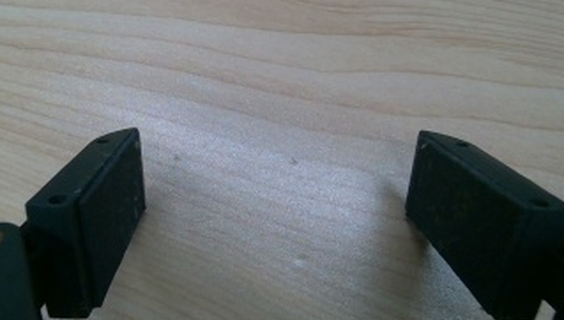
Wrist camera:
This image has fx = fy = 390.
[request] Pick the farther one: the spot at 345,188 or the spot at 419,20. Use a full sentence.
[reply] For the spot at 345,188 versus the spot at 419,20, the deeper object is the spot at 419,20.
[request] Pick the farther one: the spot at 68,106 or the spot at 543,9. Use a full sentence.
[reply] For the spot at 68,106 versus the spot at 543,9, the deeper object is the spot at 543,9.
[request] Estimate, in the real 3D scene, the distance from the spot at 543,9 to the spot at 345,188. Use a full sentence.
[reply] The 3D distance between the spot at 543,9 and the spot at 345,188 comes to 105 millimetres.
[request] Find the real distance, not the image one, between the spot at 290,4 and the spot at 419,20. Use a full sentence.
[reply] Measured point to point, the spot at 290,4 and the spot at 419,20 are 46 millimetres apart.
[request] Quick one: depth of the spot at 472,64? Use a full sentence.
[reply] The distance from the camera to the spot at 472,64 comes out to 131 millimetres.
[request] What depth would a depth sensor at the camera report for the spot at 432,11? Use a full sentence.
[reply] The distance from the camera to the spot at 432,11 is 140 millimetres.
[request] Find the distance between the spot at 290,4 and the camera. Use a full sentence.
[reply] The spot at 290,4 lies at roughly 136 millimetres from the camera.
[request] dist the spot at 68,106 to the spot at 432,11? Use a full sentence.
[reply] Between the spot at 68,106 and the spot at 432,11, the distance is 128 millimetres.
